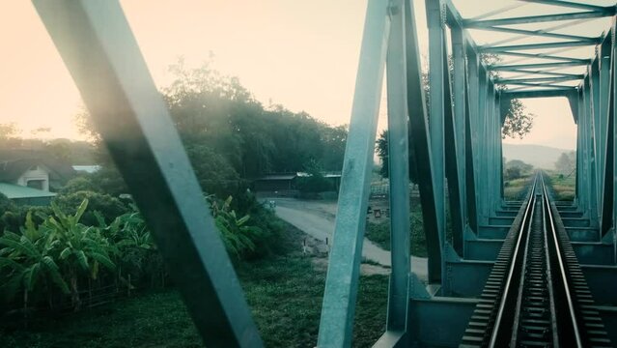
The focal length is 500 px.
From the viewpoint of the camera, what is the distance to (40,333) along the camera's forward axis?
10531 millimetres

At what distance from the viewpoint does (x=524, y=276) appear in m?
7.30

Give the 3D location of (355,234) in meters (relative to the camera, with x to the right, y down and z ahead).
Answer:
(0.24, 0.31, 2.60)

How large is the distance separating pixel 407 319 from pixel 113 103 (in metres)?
4.16

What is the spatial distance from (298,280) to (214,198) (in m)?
7.45

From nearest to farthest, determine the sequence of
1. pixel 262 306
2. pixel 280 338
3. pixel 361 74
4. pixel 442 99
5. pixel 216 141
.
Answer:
pixel 361 74 < pixel 442 99 < pixel 280 338 < pixel 262 306 < pixel 216 141

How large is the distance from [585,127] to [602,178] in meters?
11.8

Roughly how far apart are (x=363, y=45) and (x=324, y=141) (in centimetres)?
7133

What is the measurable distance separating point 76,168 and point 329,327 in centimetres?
6195

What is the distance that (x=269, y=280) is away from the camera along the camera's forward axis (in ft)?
53.6

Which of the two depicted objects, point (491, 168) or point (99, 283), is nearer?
point (99, 283)

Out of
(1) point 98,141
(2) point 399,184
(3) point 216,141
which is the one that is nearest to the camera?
(2) point 399,184

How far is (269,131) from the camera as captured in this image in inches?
2201

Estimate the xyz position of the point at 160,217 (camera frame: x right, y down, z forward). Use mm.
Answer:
(-404, 120, 1376)

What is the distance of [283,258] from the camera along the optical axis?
2092 cm

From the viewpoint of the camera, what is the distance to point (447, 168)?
25.0 feet

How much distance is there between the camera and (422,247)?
22.2 m

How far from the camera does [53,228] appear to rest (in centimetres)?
1219

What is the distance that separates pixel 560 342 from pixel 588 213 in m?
13.4

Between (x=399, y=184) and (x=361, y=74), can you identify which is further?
(x=399, y=184)

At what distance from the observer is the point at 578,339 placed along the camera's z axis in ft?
14.7

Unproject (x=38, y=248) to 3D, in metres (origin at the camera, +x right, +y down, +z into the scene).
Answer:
(-6.29, 1.74, 11.71)

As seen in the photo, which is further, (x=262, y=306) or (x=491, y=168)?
(x=491, y=168)
